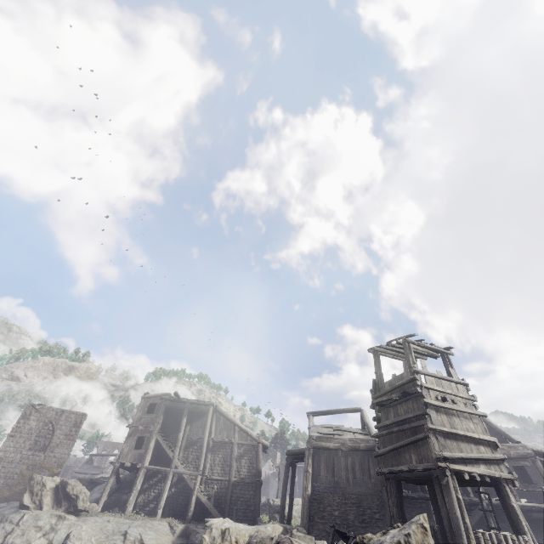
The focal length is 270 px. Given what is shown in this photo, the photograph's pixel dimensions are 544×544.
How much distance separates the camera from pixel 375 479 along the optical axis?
18.1 meters

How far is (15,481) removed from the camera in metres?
26.6

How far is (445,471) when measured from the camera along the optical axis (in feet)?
33.3

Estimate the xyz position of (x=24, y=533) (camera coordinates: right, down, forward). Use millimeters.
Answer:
(-14660, 15465, 16094)

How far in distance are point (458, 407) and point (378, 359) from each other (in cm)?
429

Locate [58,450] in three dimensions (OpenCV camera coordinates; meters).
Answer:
(-23.00, 19.25, 29.27)

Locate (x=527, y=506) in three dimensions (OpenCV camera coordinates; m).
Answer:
(13.57, 12.44, 14.45)

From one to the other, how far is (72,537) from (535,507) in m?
25.8

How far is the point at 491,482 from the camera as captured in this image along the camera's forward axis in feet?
36.3

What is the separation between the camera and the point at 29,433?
28.9m

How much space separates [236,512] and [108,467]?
1420 inches

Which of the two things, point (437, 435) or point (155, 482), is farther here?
point (155, 482)

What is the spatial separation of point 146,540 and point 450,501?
1850 cm

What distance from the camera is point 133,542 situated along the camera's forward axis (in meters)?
17.0

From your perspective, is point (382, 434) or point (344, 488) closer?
point (382, 434)

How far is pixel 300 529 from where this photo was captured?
1051 cm

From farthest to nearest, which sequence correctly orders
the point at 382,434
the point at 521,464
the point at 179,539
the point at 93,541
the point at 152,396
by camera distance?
the point at 152,396
the point at 179,539
the point at 521,464
the point at 93,541
the point at 382,434

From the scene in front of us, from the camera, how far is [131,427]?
2469 centimetres

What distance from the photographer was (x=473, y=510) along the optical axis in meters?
14.9

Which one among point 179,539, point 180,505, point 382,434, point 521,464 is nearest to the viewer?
point 382,434

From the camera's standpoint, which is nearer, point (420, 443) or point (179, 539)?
point (420, 443)

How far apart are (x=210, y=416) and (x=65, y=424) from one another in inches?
727

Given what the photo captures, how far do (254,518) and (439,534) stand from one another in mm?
18874
